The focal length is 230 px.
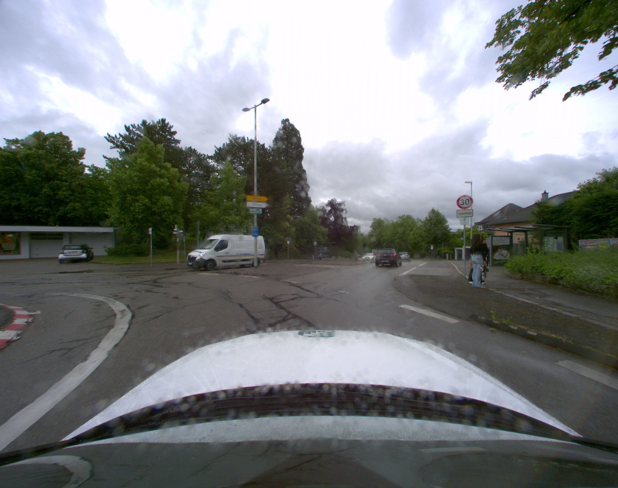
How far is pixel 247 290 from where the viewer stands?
786cm

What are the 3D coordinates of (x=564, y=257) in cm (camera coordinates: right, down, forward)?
(761, 45, 702)

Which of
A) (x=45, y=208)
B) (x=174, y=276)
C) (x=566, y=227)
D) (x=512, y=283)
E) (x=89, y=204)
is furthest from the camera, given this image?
(x=89, y=204)

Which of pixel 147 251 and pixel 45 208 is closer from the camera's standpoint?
pixel 147 251

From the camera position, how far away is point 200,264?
1443 cm

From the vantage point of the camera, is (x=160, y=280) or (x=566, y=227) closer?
(x=160, y=280)

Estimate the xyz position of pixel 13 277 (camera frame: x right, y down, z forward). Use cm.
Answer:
(-1667, 190, 1284)

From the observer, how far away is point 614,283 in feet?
17.1

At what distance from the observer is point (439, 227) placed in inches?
1904

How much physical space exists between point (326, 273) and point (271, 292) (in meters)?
5.45

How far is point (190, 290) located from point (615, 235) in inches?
811

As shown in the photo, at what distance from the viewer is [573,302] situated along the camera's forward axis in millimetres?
5190

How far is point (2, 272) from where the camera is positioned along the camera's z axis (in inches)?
581

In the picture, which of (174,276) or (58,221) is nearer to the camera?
(174,276)

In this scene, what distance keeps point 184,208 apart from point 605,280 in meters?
30.6

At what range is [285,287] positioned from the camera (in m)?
8.34

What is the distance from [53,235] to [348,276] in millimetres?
30806

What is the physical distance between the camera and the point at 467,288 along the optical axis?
23.4ft

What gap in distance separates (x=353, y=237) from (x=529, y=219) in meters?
39.5

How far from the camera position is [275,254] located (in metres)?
31.0

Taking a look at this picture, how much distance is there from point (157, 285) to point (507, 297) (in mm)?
11673

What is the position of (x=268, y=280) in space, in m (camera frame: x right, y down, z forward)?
(-1.98, 1.64, 10.21)

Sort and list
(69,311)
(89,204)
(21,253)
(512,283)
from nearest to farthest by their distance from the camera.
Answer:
(69,311) < (512,283) < (21,253) < (89,204)
